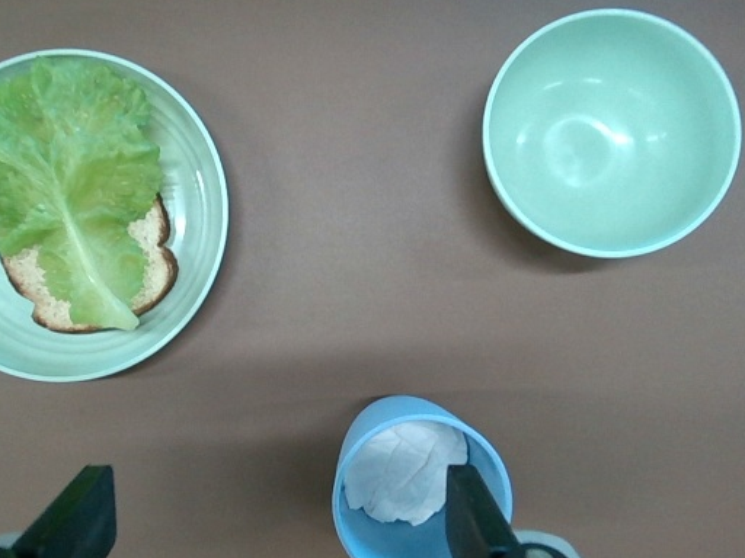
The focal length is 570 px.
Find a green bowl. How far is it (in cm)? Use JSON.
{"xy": [611, 112], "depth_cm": 33.9}
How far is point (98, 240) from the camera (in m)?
0.323
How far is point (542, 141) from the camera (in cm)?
34.4
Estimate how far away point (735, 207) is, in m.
0.351
